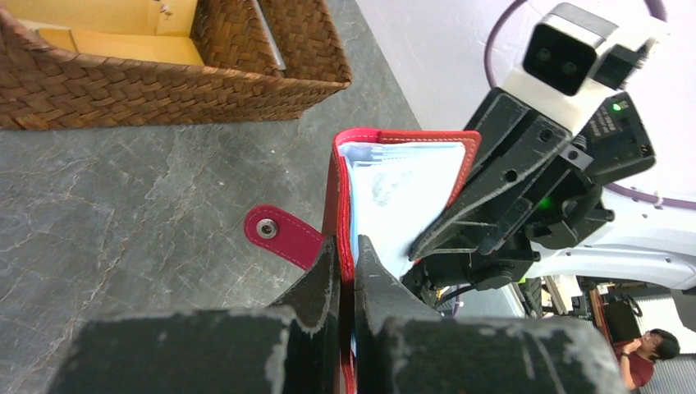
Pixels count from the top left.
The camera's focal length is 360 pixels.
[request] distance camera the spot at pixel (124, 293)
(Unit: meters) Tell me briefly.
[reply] Roughly 0.21 m from the viewpoint.
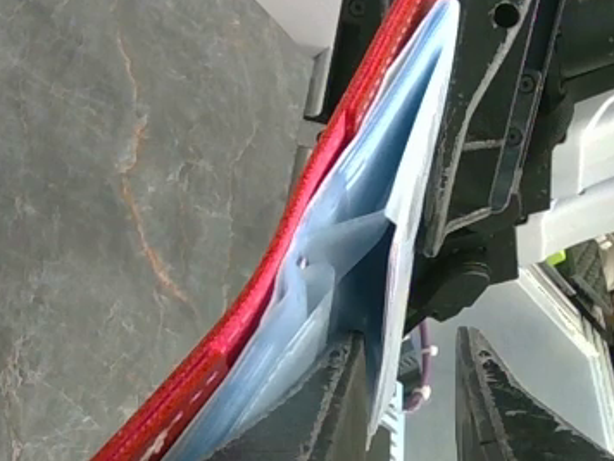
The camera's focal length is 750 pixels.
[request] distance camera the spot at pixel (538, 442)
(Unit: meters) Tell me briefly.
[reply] Roughly 0.08 m from the viewpoint.
